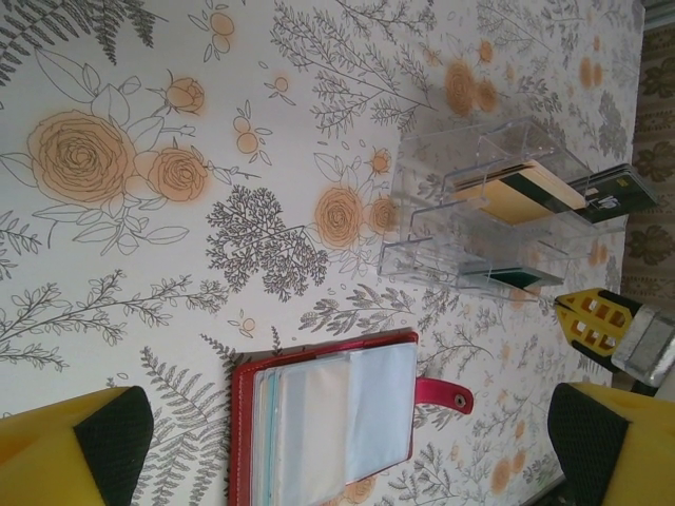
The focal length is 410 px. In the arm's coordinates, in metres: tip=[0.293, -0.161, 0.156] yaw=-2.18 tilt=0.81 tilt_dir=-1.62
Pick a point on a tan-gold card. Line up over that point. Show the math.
Tan-gold card: pixel (516, 194)
Spot straight below the gripper: (156, 314)
Gap right in the picture ~ 0.201 m
Gap up in the picture ~ 0.061 m
Picture right, in the arm's axes = (cos(yaw), sin(yaw)) = (cos(-2.18), sin(-2.18)) = (-0.572, -0.820)
Picture up, in the arm's axes = (-sin(yaw), cos(yaw)) = (0.820, -0.572)
Move = gap right * picture right + gap up * picture up = 0.201 * (-0.572, -0.820) + 0.061 * (0.820, -0.572) = (-0.065, -0.200) m
Target = tip + move = (0.293, -0.161) + (-0.065, -0.200) = (0.228, -0.361) m
Distance to move = sqrt((-0.065)**2 + (-0.200)**2) = 0.210 m
Lined up to begin with (within 0.02 m)? 0.210 >= 0.02, so no
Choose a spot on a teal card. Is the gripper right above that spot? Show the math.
Teal card: pixel (519, 279)
Spot straight below the gripper: (156, 314)
Gap right in the picture ~ 0.282 m
Gap up in the picture ~ -0.006 m (measured parallel to the ground, though from here the point appears above the landing spot)
Picture right, in the arm's axes = (cos(yaw), sin(yaw)) = (cos(-2.18), sin(-2.18)) = (-0.572, -0.820)
Picture up, in the arm's axes = (-sin(yaw), cos(yaw)) = (0.820, -0.572)
Move = gap right * picture right + gap up * picture up = 0.282 * (-0.572, -0.820) + (-0.006) * (0.820, -0.572) = (-0.166, -0.228) m
Target = tip + move = (0.293, -0.161) + (-0.166, -0.228) = (0.127, -0.389) m
Distance to move = sqrt((-0.166)**2 + (-0.228)**2) = 0.282 m
Lined up (within 0.02 m)? 0.282 >= 0.02, so no
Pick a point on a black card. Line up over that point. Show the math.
Black card: pixel (614, 193)
Spot straight below the gripper: (156, 314)
Gap right in the picture ~ 0.304 m
Gap up in the picture ~ 0.064 m
Picture right, in the arm's axes = (cos(yaw), sin(yaw)) = (cos(-2.18), sin(-2.18)) = (-0.572, -0.820)
Picture up, in the arm's axes = (-sin(yaw), cos(yaw)) = (0.820, -0.572)
Move = gap right * picture right + gap up * picture up = 0.304 * (-0.572, -0.820) + 0.064 * (0.820, -0.572) = (-0.121, -0.286) m
Target = tip + move = (0.293, -0.161) + (-0.121, -0.286) = (0.172, -0.447) m
Distance to move = sqrt((-0.121)**2 + (-0.286)**2) = 0.311 m
Lined up to begin with (within 0.02 m)? 0.311 >= 0.02, so no
